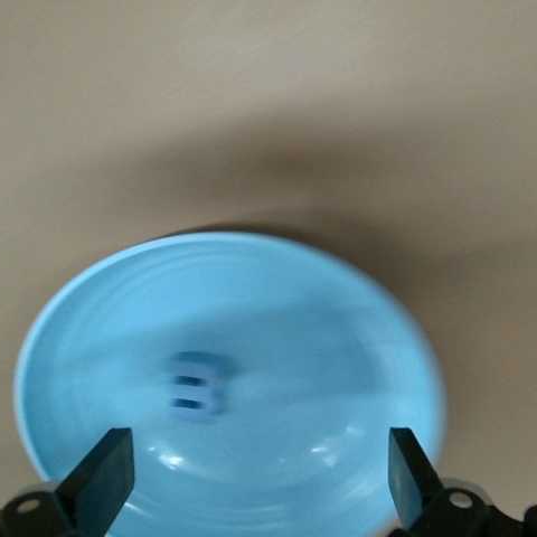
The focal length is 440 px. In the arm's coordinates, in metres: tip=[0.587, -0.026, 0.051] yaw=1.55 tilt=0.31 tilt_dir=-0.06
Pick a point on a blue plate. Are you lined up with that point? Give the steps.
Blue plate: pixel (260, 366)
Where the gripper would land: (269, 359)
Offset right in the picture ~ -0.004 m
Offset up in the picture ~ -0.004 m
Picture right, in the arm's axes = (cos(yaw), sin(yaw)) = (cos(1.55), sin(1.55)) = (0.021, 1.000)
Picture up, in the arm's axes = (-sin(yaw), cos(yaw)) = (-1.000, 0.021)
Move = offset right * picture right + offset up * picture up = -0.004 * (0.021, 1.000) + (-0.004) * (-1.000, 0.021) = (0.004, -0.004) m
Target = tip + move = (0.587, -0.026) + (0.004, -0.004) = (0.591, -0.030) m
Length of the move = sqrt(0.004**2 + (-0.004)**2) = 0.006 m
Lined up (within 0.02 m)? 0.006 < 0.02, so yes
